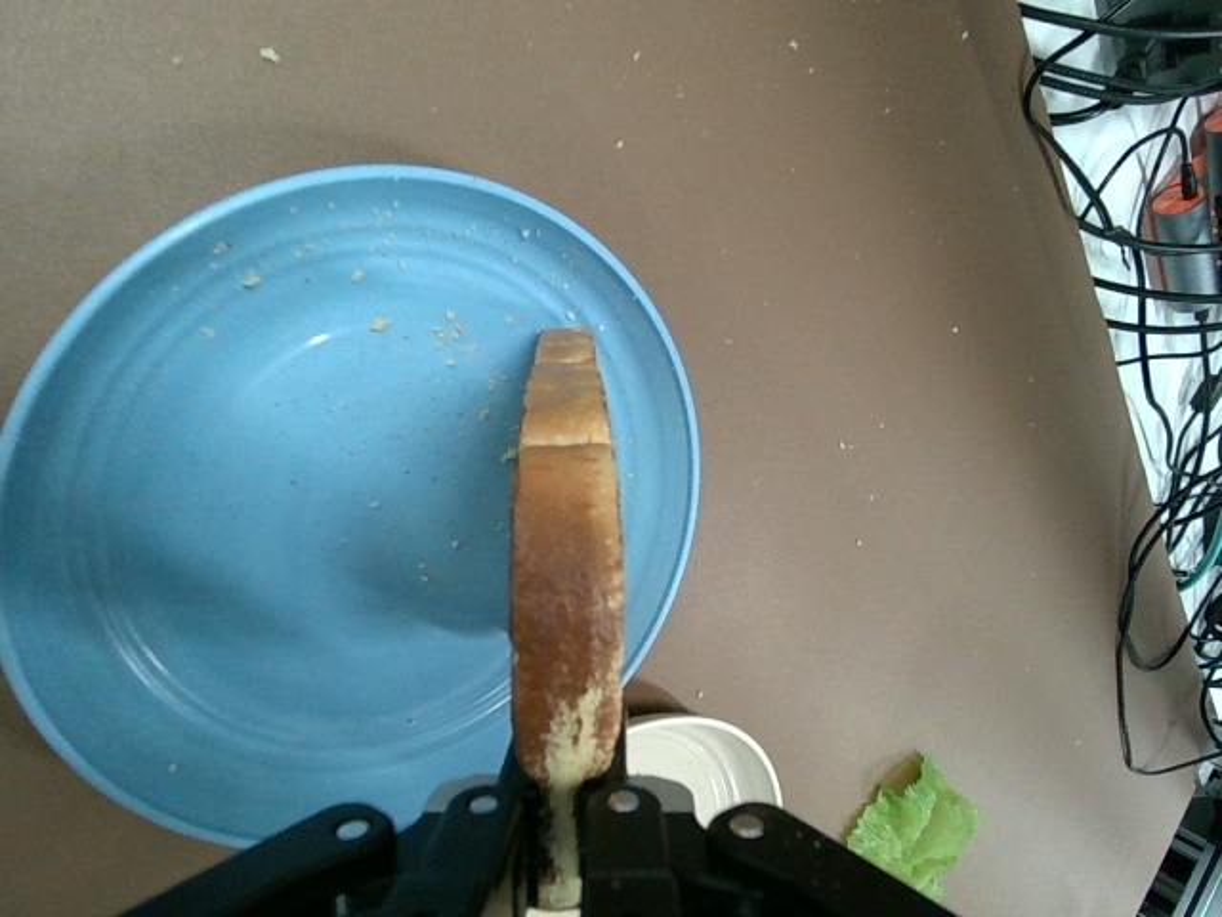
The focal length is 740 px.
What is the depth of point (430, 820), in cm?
11.9
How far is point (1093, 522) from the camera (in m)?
0.557
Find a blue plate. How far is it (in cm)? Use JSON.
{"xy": [256, 463], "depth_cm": 20.1}
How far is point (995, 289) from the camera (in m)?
0.403
